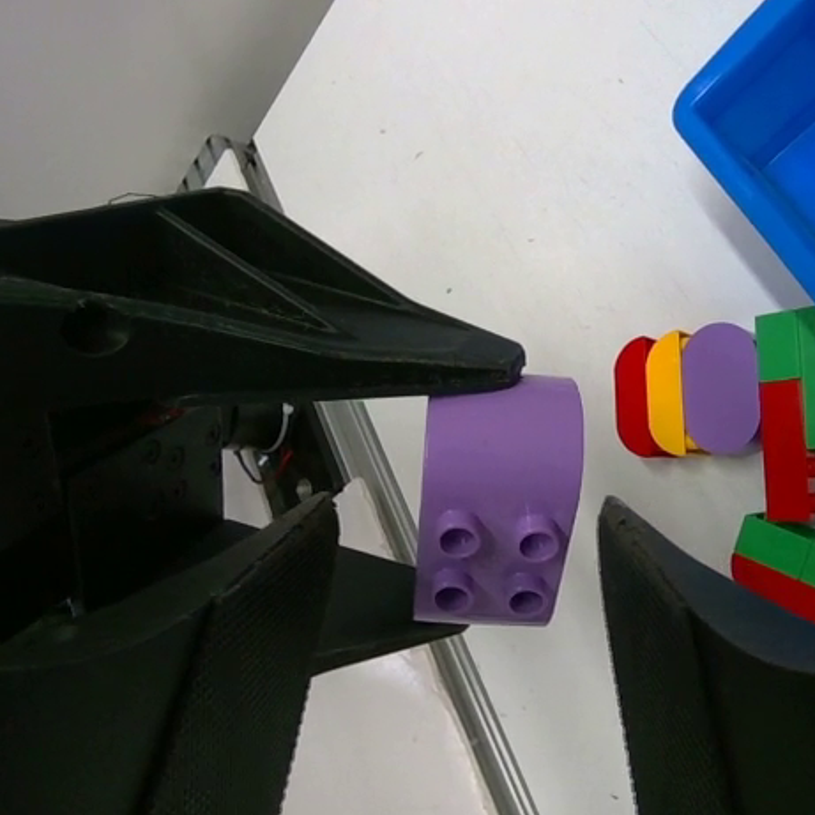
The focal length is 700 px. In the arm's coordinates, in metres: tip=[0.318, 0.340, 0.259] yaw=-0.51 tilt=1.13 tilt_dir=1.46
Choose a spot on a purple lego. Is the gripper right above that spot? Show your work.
Purple lego: pixel (504, 449)
Going straight down, the gripper lands at: (466, 510)
Gap right in the picture ≈ 0.016 m
Gap up in the picture ≈ 0.011 m
Picture right, in the arm's axes = (cos(yaw), sin(yaw)) = (cos(-0.51), sin(-0.51)) = (0.873, -0.488)
Picture up, in the arm's axes = (-sin(yaw), cos(yaw)) = (0.488, 0.873)
Move = gap right * picture right + gap up * picture up = 0.016 * (0.873, -0.488) + 0.011 * (0.488, 0.873) = (0.019, 0.002) m
New position = tip + move = (0.318, 0.340) + (0.019, 0.002) = (0.337, 0.342) m
Distance to move = sqrt(0.019^2 + 0.002^2) = 0.019 m
Lined up (within 0.02 m)? 0.019 < 0.02, so yes
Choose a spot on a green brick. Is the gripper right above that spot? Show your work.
Green brick: pixel (771, 545)
Going straight down, the gripper lands at: (466, 510)
Gap right in the picture ≈ -0.006 m (as if seen from straight overhead; perspective puts the point's pixel right of the landing spot)
Gap up in the picture ≈ -0.017 m
Picture right, in the arm's axes = (cos(yaw), sin(yaw)) = (cos(-0.51), sin(-0.51)) = (0.873, -0.488)
Picture up, in the arm's axes = (-sin(yaw), cos(yaw)) = (0.488, 0.873)
Move = gap right * picture right + gap up * picture up = -0.006 * (0.873, -0.488) + (-0.017) * (0.488, 0.873) = (-0.014, -0.012) m
New position = tip + move = (0.318, 0.340) + (-0.014, -0.012) = (0.304, 0.328) m
Distance to move = sqrt((-0.014)^2 + (-0.012)^2) = 0.018 m
Lined up (within 0.02 m)? 0.018 < 0.02, so yes
